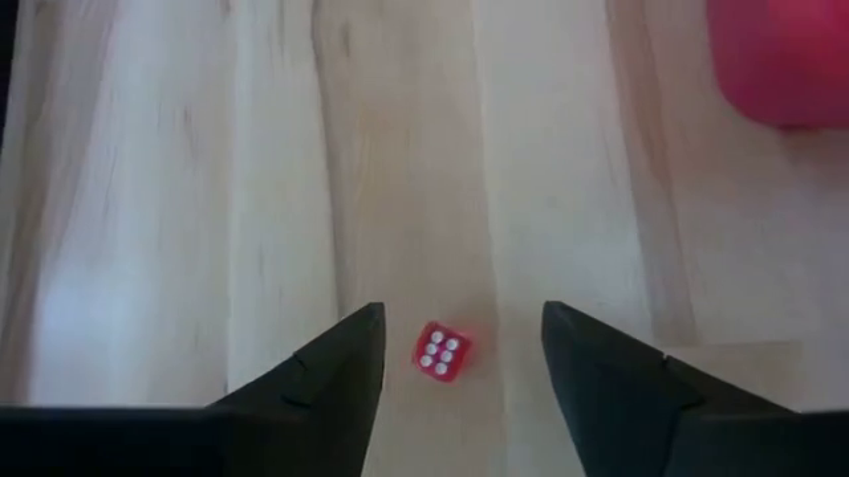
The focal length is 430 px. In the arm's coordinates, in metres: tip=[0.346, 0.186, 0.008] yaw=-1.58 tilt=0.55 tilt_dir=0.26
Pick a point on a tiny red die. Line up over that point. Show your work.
Tiny red die: at (443, 345)
Where the gripper would land: (473, 317)
Offset right in the image ~ -0.008 m
Offset up in the image ~ -0.007 m
Image right, in the arm's axes = (cos(yaw), sin(yaw)) = (cos(-1.58), sin(-1.58)) = (-0.009, -1.000)
Image up, in the arm's axes = (-sin(yaw), cos(yaw)) = (1.000, -0.009)
Move = offset right * image right + offset up * image up = -0.008 * (-0.009, -1.000) + (-0.007) * (1.000, -0.009) = (-0.007, 0.008) m
Goal = tip + move = (0.346, 0.186) + (-0.007, 0.008) = (0.339, 0.194) m
Length of the move = sqrt((-0.007)**2 + 0.008**2) = 0.011 m
Lined up to begin with (within 0.02 m)? 0.011 < 0.02, so yes
